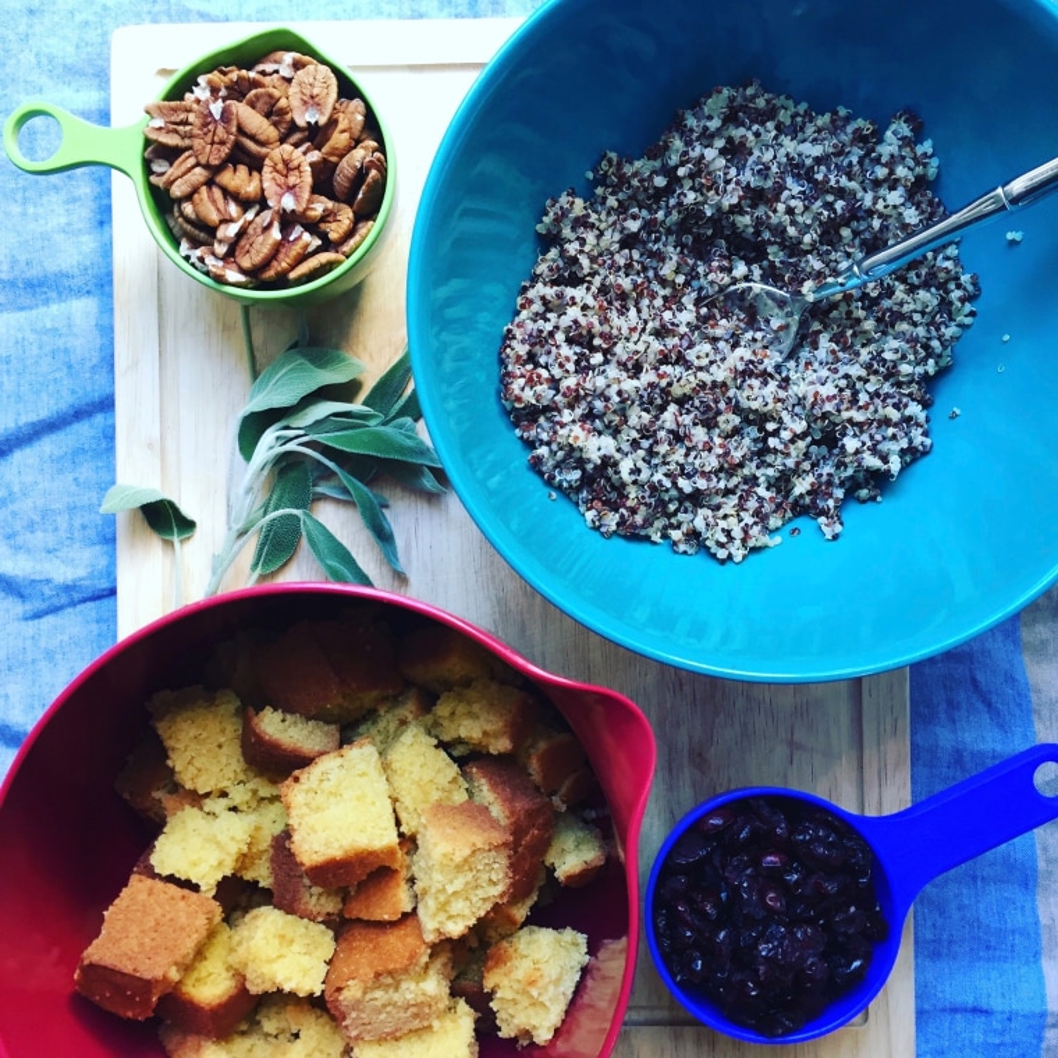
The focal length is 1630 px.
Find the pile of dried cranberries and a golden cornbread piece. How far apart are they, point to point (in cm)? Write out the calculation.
Pile of dried cranberries: pixel (769, 911), depth ≈ 57.6 cm
Golden cornbread piece: pixel (265, 1035), depth ≈ 59.2 cm
Gap across the image ≈ 18.7 cm
Depth gap = 59.2 − 57.6 = 1.6 cm
Total distance = √(gap across the image² + depth gap²) = √(18.7² + 1.6²) = 18.8 cm
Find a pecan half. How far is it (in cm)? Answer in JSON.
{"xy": [286, 180], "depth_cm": 58.8}
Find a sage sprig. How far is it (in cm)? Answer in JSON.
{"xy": [308, 465], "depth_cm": 61.8}
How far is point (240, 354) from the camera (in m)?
0.623
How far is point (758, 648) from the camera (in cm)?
56.2
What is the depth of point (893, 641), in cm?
55.6
